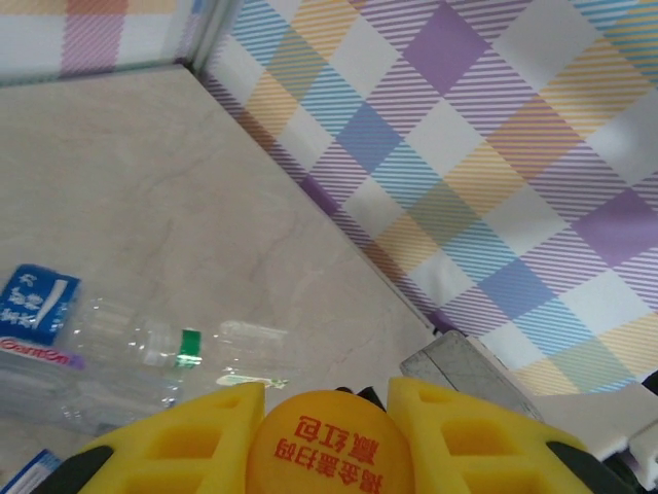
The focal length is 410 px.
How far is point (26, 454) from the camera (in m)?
0.314
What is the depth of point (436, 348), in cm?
13.2
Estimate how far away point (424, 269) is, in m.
0.733
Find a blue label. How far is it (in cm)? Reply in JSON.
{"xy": [37, 297], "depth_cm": 32.1}
